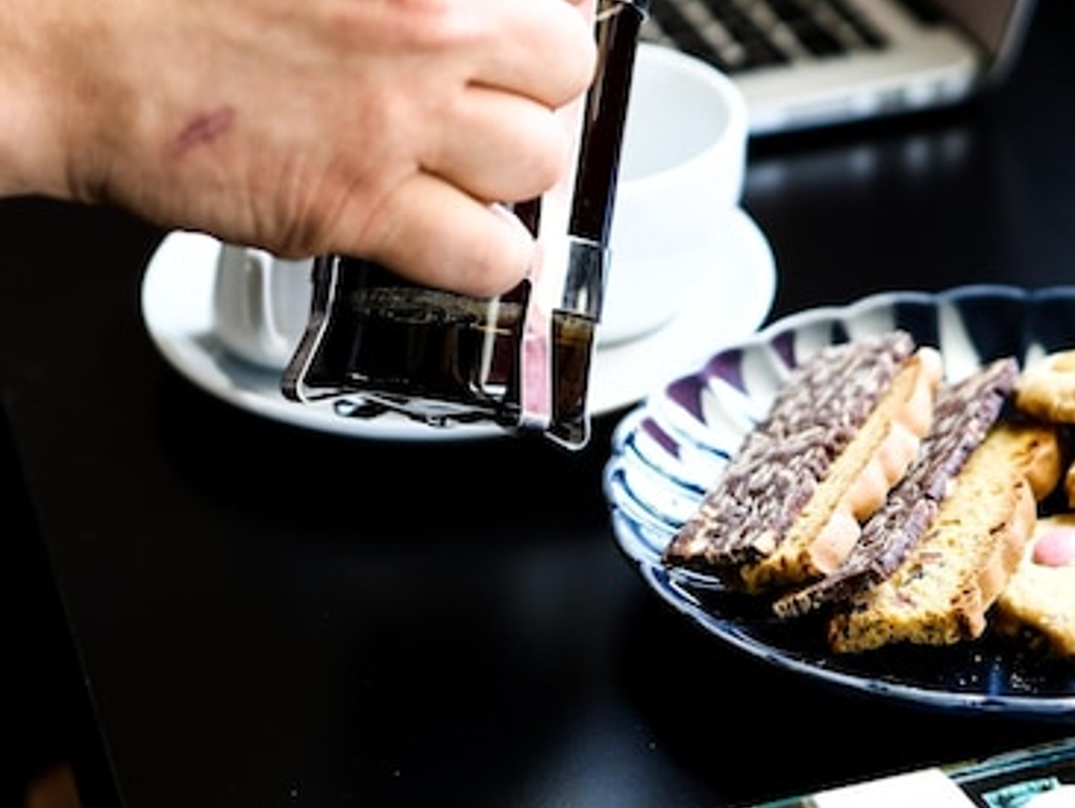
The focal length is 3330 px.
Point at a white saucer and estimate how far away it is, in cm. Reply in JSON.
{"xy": [612, 368], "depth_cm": 85.0}
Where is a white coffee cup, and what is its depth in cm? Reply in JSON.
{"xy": [671, 186], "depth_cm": 82.1}
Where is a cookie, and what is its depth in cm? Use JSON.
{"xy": [815, 465], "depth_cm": 76.5}
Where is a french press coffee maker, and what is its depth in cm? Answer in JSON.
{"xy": [571, 218], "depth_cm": 73.7}
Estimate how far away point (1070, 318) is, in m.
0.833
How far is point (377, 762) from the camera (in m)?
0.743
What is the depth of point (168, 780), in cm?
73.7
